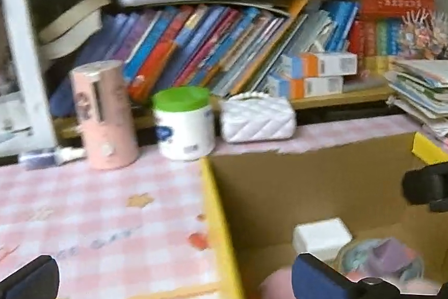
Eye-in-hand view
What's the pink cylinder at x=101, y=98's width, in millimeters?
86 mm

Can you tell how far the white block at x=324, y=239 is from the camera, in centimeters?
37.4 cm

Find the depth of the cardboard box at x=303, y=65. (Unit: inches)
28.0 in

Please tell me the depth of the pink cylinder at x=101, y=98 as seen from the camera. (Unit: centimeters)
57.7 cm

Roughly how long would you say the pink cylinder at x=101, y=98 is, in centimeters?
17.2 cm

